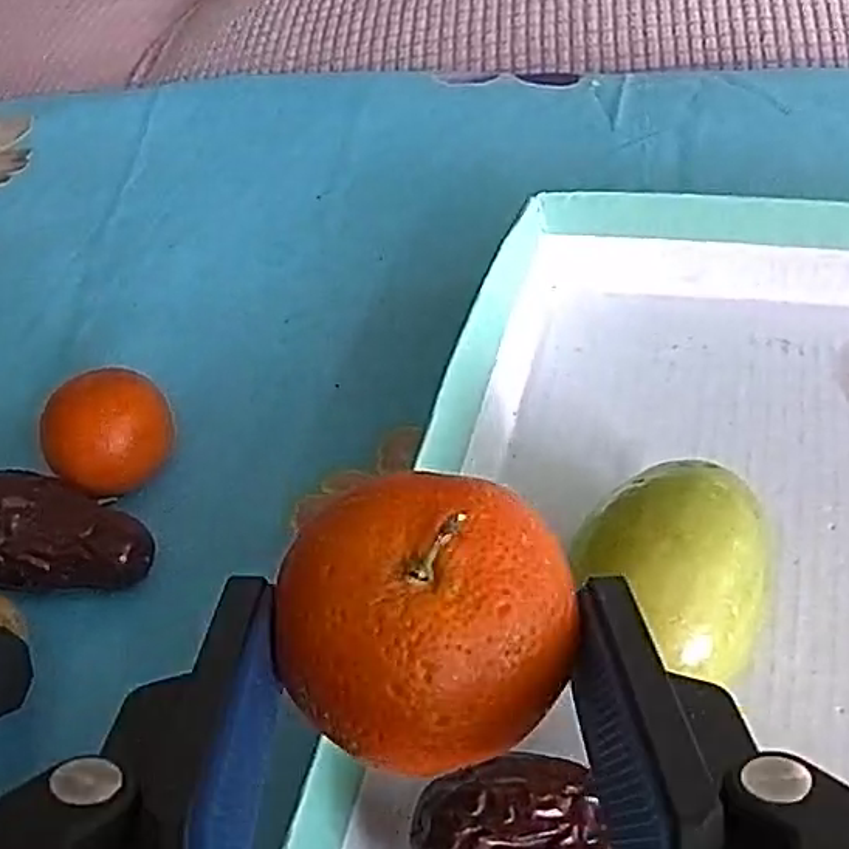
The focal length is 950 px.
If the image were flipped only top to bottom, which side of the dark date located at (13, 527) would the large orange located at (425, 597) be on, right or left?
right
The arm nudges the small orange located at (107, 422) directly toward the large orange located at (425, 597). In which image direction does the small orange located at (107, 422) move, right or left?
right
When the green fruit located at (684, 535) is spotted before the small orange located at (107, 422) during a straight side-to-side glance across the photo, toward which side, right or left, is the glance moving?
left
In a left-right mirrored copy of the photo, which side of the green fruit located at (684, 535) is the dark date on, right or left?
right
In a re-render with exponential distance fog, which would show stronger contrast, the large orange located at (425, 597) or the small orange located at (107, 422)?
the large orange
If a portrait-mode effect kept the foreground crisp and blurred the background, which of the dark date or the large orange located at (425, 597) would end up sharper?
the large orange
